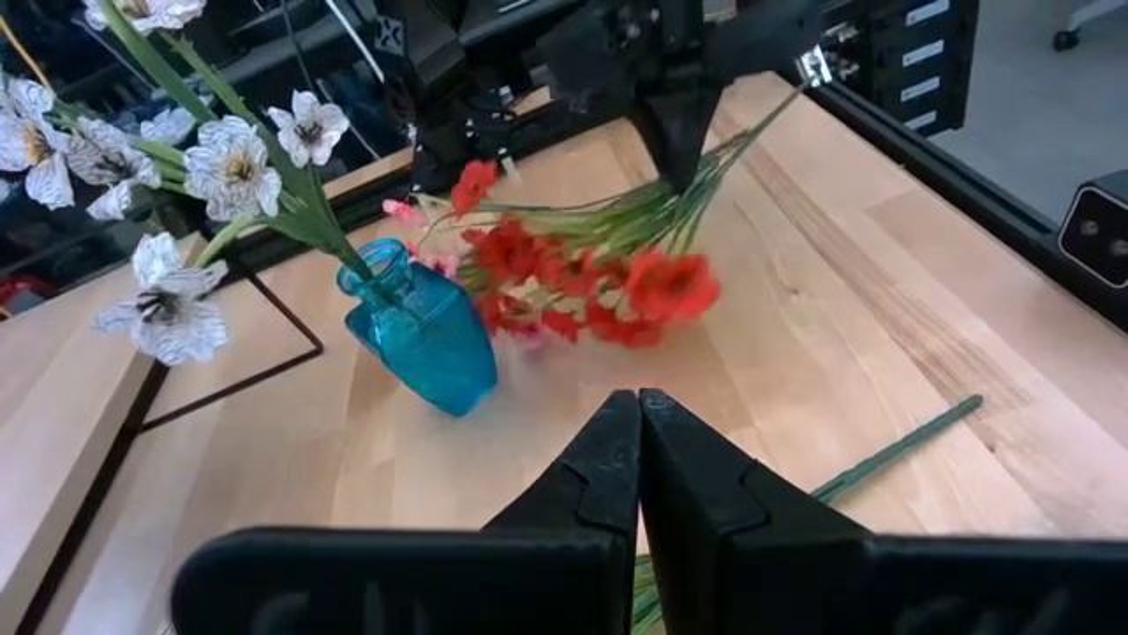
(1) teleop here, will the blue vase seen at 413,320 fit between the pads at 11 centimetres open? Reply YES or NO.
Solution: YES.
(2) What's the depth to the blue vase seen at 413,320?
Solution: About 35.2 centimetres.
